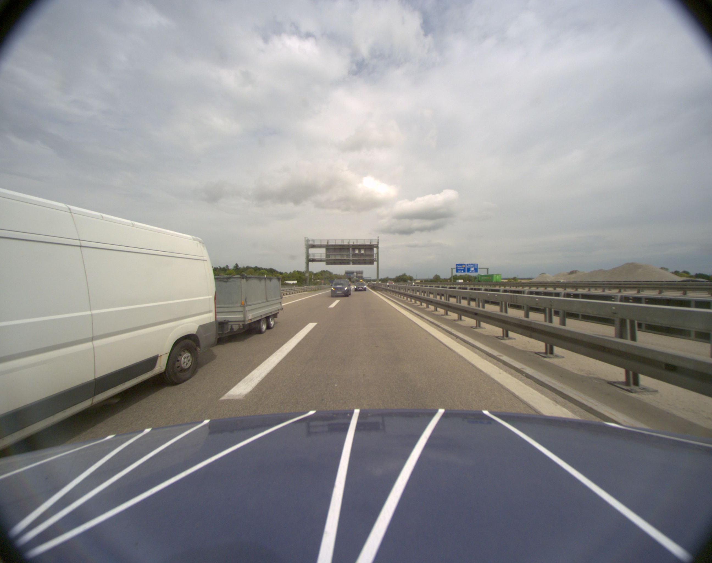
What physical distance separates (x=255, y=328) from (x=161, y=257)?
405 cm

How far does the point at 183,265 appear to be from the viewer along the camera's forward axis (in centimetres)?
412

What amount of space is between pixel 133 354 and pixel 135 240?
1.48 metres

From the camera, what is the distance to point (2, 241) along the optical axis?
2049mm

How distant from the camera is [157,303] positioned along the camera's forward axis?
3490 mm

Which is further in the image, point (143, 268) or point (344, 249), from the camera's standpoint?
point (344, 249)

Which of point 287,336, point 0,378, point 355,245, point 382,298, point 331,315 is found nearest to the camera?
point 0,378

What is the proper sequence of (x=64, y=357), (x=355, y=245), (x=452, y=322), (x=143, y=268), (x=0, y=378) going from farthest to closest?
(x=355, y=245) > (x=452, y=322) > (x=143, y=268) > (x=64, y=357) > (x=0, y=378)

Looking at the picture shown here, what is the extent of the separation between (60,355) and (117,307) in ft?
2.29

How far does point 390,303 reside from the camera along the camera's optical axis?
17.8 metres

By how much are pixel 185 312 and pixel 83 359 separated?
5.06 feet

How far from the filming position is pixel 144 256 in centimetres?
341

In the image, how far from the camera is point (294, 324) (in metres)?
9.92

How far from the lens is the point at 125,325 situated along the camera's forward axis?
2.99 metres

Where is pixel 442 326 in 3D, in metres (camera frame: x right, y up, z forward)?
(2.86, -1.41, 8.38)

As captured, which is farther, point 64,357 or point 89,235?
point 89,235

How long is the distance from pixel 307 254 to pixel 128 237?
49.0 metres

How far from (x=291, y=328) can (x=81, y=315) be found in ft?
22.1

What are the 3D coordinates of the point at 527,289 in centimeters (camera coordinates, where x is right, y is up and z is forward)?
(2219, -63, 3267)

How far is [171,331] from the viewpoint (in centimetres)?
373

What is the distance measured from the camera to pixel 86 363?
2554 millimetres

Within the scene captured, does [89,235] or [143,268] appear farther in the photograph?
[143,268]

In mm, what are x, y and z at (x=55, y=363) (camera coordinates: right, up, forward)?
(-2770, -728, 2297)
